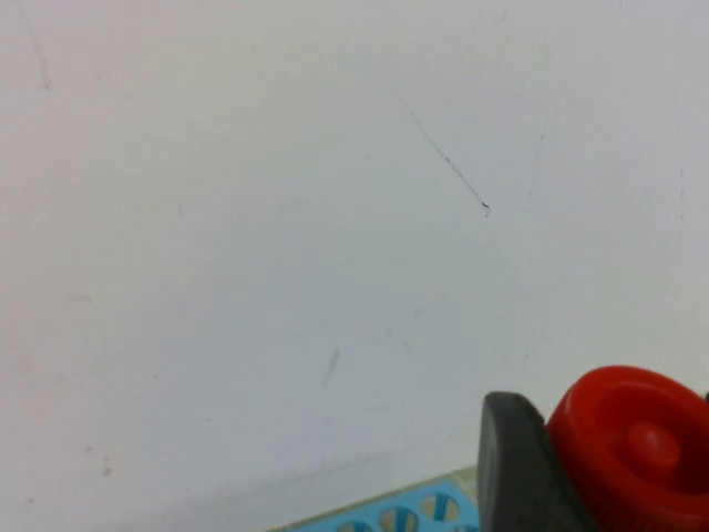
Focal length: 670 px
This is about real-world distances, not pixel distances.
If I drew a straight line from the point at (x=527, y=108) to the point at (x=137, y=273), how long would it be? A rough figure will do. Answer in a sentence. The distance from the point at (x=527, y=108) to the point at (x=137, y=273) is 10 inches.
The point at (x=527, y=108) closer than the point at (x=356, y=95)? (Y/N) N
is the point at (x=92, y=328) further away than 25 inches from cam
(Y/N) N
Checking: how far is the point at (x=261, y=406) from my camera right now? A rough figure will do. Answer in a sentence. From where the picture was taken, the point at (x=261, y=406) is about 17 inches away.
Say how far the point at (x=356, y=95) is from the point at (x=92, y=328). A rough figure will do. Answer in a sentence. A straight line from the point at (x=356, y=95) to the point at (x=92, y=328) would be 7 inches long.
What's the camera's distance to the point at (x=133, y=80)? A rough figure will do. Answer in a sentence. From the lens, the point at (x=133, y=80) is about 13 inches away.
